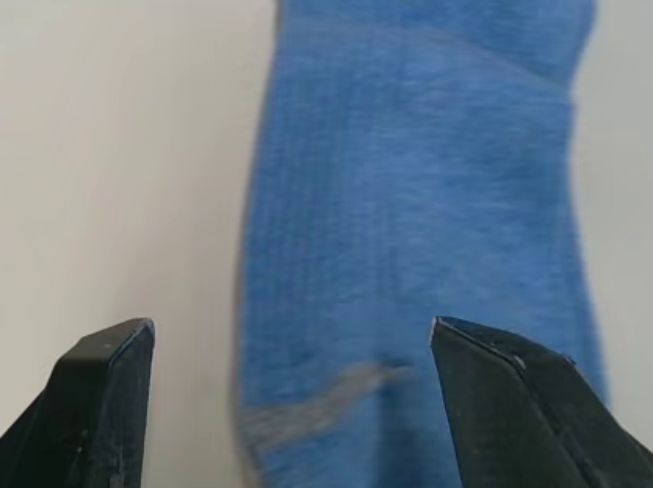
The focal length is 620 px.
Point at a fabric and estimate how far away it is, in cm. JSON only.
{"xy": [411, 204], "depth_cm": 15.5}
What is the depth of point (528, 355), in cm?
7.5
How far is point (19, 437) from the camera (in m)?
0.066
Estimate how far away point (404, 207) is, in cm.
15.4
